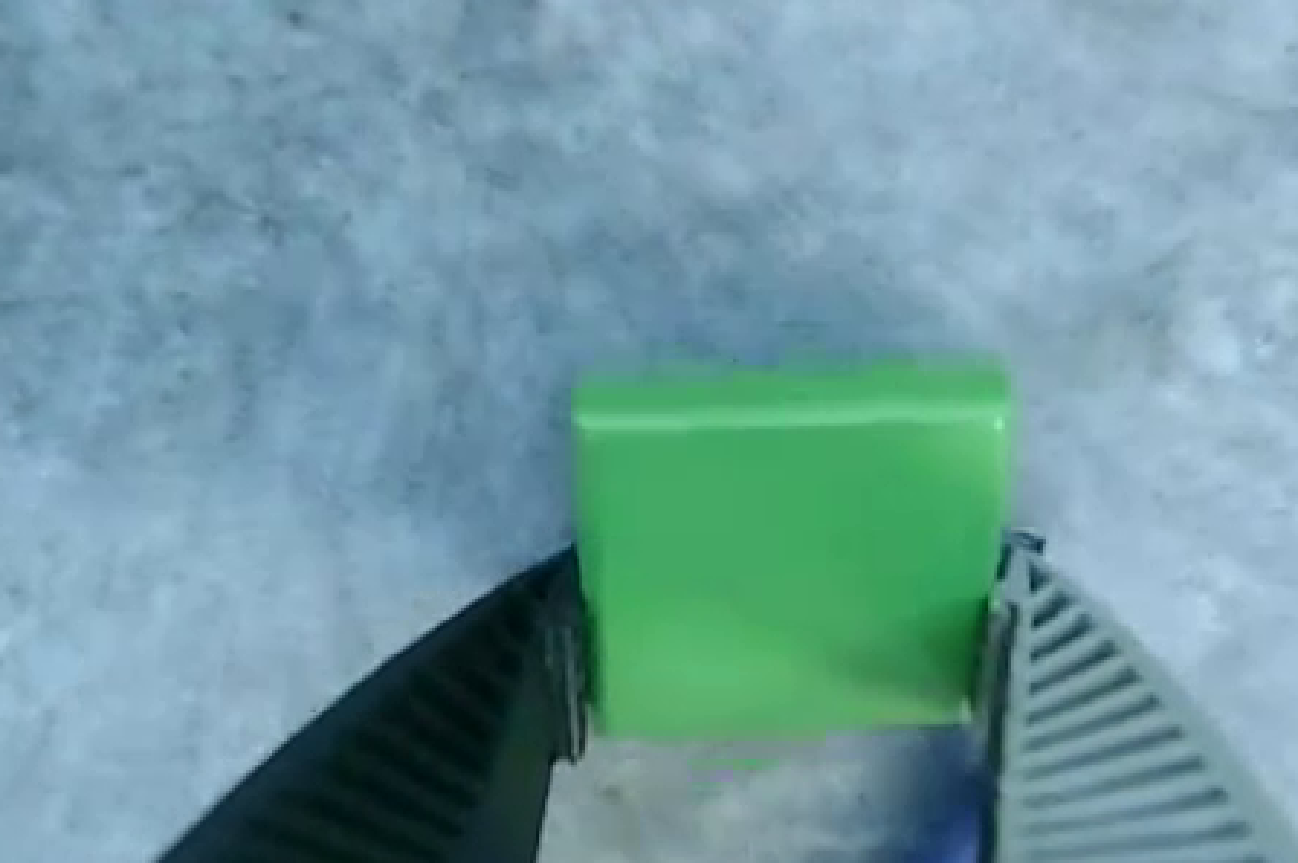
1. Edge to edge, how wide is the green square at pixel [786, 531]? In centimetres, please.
Maybe 3.5 cm.
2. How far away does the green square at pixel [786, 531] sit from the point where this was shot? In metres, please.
Approximately 0.110 m.
